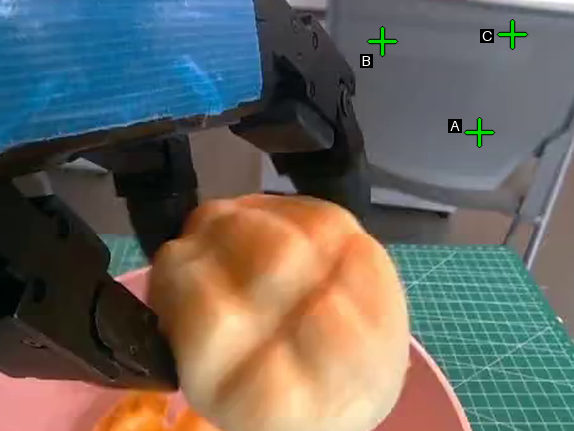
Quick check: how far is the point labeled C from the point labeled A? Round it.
0.19 m.
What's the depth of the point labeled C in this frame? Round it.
0.79 m.
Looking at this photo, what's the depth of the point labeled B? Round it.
0.85 m.
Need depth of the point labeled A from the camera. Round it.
0.93 m.
